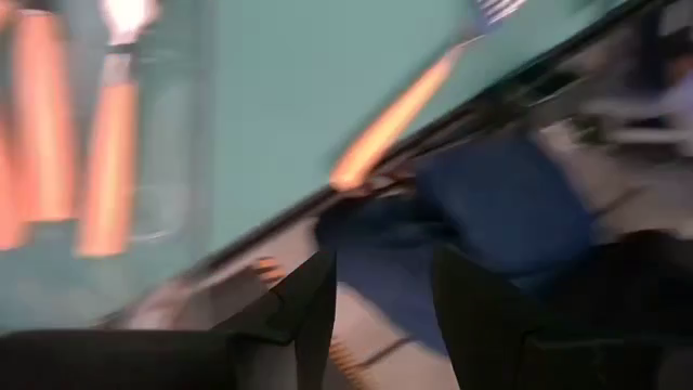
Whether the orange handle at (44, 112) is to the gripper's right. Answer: no
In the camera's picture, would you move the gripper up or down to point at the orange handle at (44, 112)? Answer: Looks like up.
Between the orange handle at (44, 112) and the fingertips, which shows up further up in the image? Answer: In the image, the orange handle at (44, 112) appears further up.
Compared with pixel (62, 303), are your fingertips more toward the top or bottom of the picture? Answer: The fingertips are nearer the top of the picture than pixel (62, 303).
